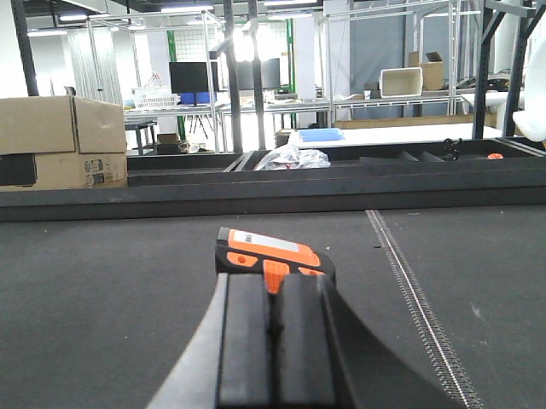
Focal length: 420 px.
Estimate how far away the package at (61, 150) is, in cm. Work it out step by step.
True span: about 21.9 cm
Opposite edges: (60, 96), (63, 188)
Apparent span = sqrt((63 - 60)^2 + (188 - 96)^2) = 92 px
Depth = focal length * true span / apparent span = 420 * 21.9 / 92 = 100.0 cm
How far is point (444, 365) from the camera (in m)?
0.457
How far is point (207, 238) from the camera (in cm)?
85.5
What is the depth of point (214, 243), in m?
0.829
